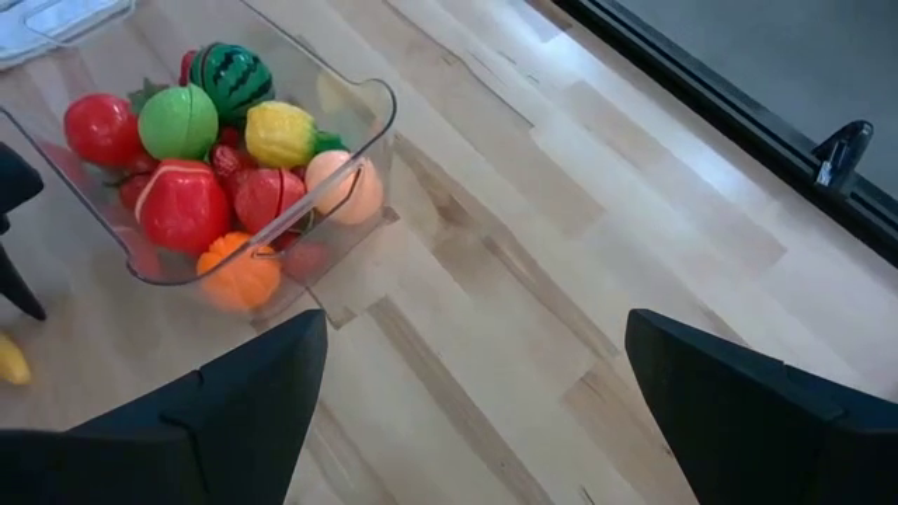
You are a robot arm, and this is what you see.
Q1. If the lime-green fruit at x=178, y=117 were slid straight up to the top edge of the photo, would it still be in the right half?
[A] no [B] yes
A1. A

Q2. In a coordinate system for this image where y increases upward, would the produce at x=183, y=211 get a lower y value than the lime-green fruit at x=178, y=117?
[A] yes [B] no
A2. A

